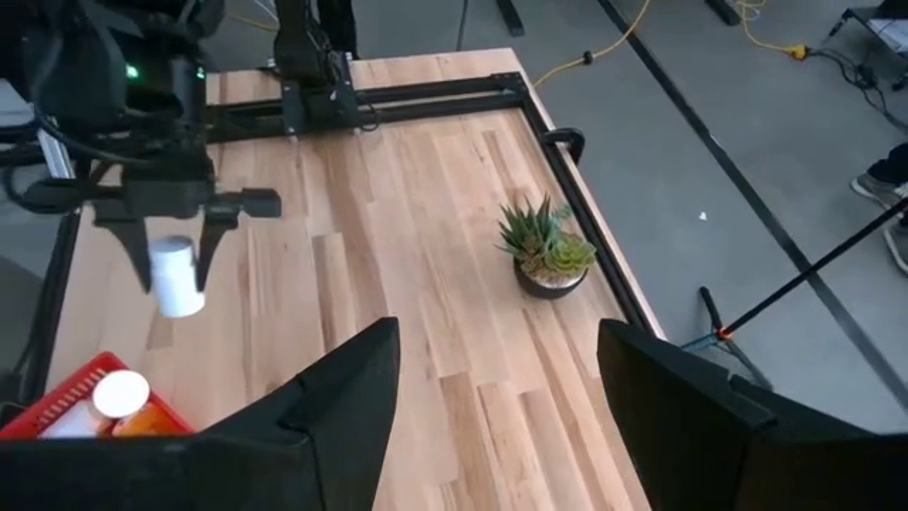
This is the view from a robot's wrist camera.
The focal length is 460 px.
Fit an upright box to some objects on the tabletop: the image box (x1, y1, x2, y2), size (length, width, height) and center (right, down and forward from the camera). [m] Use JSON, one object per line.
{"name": "potted succulent plant", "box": [499, 197, 596, 300], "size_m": [0.128, 0.095, 0.102], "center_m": [0.117, 0.001, 0.629]}

